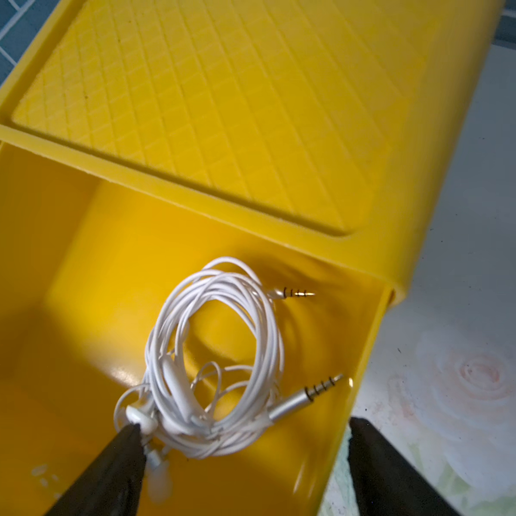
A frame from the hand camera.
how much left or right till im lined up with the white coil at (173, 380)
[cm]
left 2.9

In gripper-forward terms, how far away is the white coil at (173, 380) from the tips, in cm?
2.9

